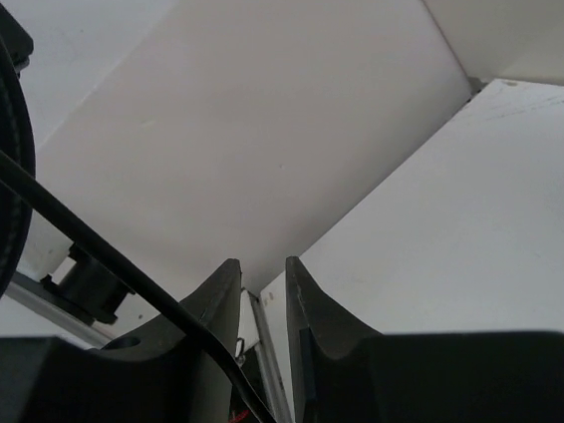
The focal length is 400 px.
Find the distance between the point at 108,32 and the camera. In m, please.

The depth is 0.709m.

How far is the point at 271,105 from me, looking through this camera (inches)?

Approximately 32.9in.

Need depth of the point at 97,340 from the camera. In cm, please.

Roughly 98.4cm from the viewpoint.

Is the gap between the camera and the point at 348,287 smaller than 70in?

Yep.

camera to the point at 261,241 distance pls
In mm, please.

Maybe 948mm.

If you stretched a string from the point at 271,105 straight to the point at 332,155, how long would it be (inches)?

roughly 7.3in

